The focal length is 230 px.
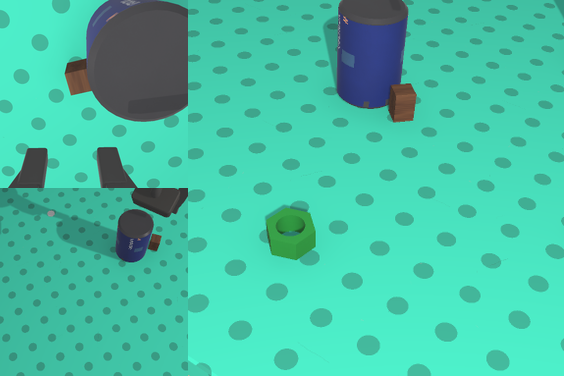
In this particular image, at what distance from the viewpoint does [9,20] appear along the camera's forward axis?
0.745 ft

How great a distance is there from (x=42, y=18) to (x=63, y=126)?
0.126 metres

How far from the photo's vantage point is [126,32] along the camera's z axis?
12.8cm

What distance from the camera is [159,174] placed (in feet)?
1.033

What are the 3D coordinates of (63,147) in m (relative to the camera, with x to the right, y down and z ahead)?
(-0.038, 0.068, 0.293)

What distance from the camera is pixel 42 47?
240 millimetres

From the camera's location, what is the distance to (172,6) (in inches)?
4.95

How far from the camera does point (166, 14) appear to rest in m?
0.125

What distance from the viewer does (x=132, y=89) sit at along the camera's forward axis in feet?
0.466

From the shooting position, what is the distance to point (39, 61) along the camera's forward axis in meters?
0.246

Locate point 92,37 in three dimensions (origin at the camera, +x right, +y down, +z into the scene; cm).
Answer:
(-0.1, -3.5, 14.5)

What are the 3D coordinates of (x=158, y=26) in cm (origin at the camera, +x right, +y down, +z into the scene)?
(3.4, -3.6, 12.7)

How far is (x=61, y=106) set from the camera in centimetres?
26.8
